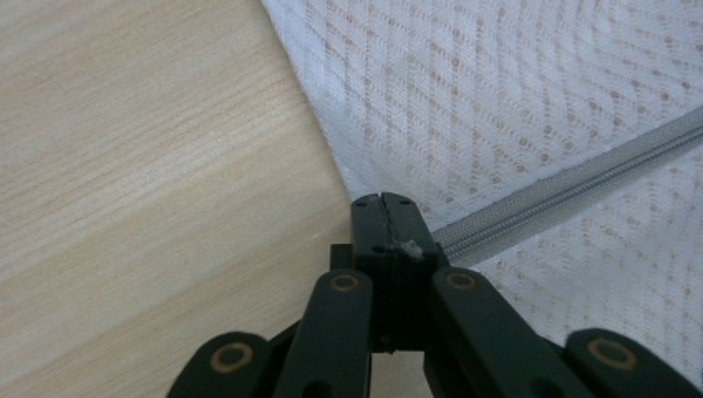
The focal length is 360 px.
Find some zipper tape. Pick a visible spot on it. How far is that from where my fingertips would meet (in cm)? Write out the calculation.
Where the fingertips would meet: pixel (382, 223), depth ≈ 11.4 cm
Zipper tape: pixel (564, 189), depth ≈ 12.0 cm
Forward = object depth - fingertip depth = 12.0 - 11.4 = 0.6 cm
Right of the fingertips ≈ 6.2 cm
Down from the fingertips ≈ -1.1 cm
Straight-line distance = √(forward² + right² + down²) = √(0.6² + 6.2² + (-1.1)²) = 6.3 cm
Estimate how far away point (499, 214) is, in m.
0.118
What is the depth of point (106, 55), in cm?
11.1
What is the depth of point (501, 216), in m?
0.118
